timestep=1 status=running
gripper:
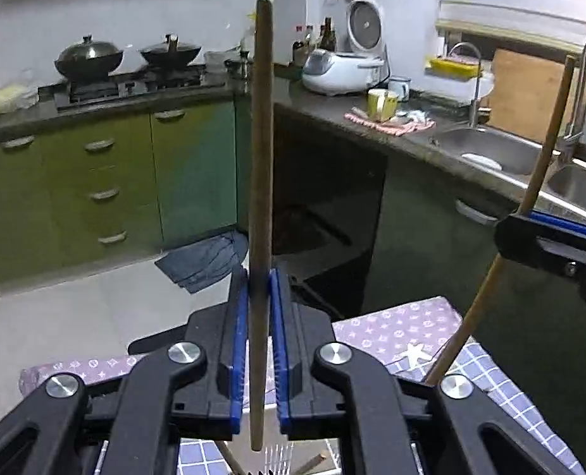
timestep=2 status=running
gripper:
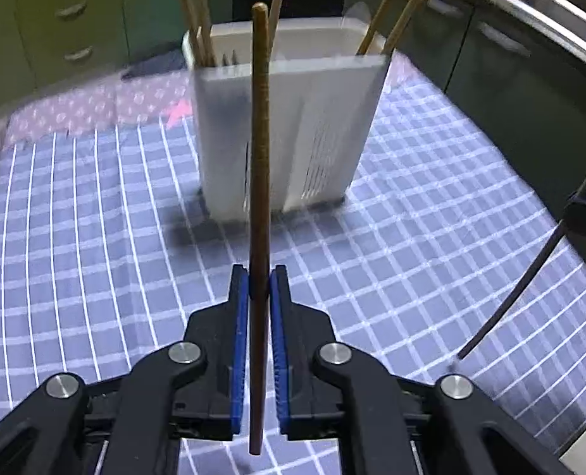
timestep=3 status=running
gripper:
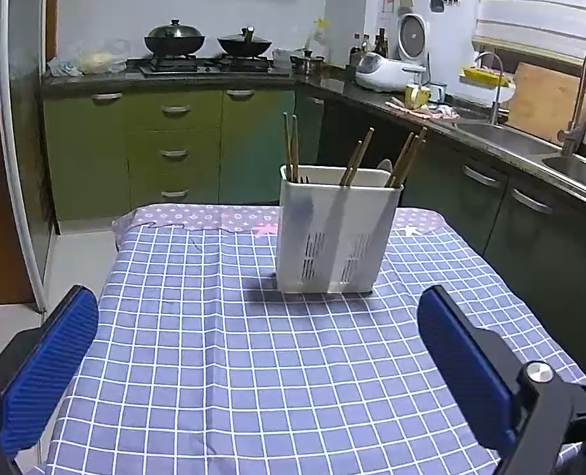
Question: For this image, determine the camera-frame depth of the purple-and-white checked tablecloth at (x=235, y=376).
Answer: 1.3 feet

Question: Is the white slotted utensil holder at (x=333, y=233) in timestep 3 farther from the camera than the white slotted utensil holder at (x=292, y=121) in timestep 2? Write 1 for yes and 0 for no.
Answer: 1

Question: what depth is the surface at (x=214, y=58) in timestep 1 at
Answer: 6.3 feet

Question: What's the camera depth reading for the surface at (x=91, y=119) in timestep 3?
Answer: 5.1 feet

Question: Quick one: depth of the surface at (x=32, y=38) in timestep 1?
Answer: 4.6 feet

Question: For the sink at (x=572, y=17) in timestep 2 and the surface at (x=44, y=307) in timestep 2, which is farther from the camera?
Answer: the sink at (x=572, y=17) in timestep 2

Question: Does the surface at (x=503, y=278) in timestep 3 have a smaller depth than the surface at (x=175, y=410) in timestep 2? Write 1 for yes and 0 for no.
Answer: 0

